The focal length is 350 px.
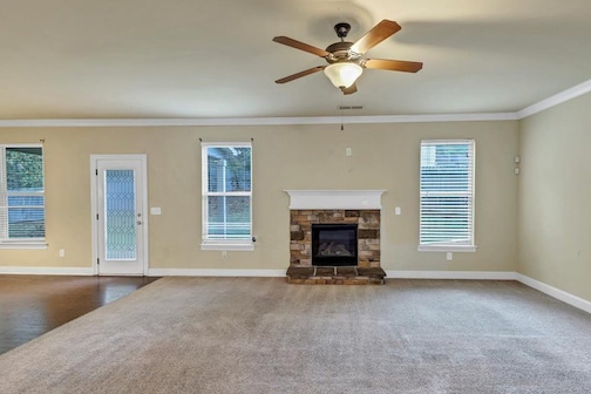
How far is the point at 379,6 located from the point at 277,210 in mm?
3858

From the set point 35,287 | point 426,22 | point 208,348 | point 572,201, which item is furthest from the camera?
point 35,287

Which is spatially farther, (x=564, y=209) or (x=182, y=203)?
(x=182, y=203)

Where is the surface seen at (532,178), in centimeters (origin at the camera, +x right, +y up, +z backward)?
(347, 26, -489)

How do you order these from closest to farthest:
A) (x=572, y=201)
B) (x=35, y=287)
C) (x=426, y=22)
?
1. (x=426, y=22)
2. (x=572, y=201)
3. (x=35, y=287)

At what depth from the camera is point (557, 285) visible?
14.2 feet

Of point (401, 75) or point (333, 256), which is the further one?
point (333, 256)

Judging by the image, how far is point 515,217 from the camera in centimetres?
529

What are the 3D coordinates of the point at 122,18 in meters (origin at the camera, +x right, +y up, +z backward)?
(-1.22, 1.27, -2.55)

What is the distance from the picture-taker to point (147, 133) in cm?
601

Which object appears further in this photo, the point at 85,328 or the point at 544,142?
the point at 544,142

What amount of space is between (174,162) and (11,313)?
114 inches

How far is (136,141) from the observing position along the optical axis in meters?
6.02

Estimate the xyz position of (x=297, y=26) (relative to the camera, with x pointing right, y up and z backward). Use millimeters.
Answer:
(19, 1256, -2582)

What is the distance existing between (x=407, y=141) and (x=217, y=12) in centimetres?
390

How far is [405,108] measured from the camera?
5.03 metres

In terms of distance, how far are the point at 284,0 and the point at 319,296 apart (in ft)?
11.7

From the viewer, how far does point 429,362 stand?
2714 millimetres

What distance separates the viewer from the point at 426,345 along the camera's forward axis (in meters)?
3.04

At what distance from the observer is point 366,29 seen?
8.62 feet

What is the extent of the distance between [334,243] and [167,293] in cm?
262

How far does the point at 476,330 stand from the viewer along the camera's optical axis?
3.36 meters

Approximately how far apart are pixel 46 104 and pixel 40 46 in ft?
7.95
